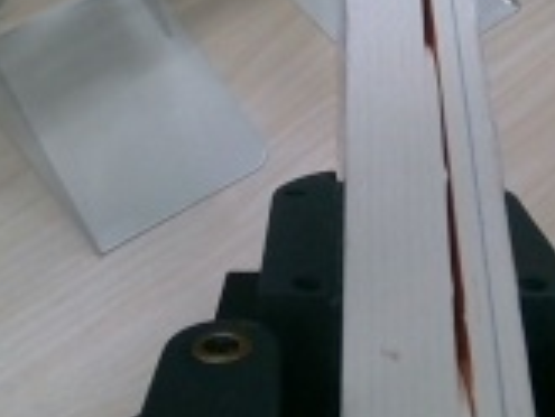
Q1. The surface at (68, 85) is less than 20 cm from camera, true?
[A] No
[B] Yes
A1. [A] No

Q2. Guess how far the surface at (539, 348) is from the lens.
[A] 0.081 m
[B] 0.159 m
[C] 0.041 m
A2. [A] 0.081 m

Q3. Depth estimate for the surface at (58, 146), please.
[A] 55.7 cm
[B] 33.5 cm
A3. [B] 33.5 cm

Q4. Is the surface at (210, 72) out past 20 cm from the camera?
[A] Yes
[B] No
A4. [A] Yes

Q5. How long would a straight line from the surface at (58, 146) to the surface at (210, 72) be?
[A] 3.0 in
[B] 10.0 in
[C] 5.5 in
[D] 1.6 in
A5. [A] 3.0 in

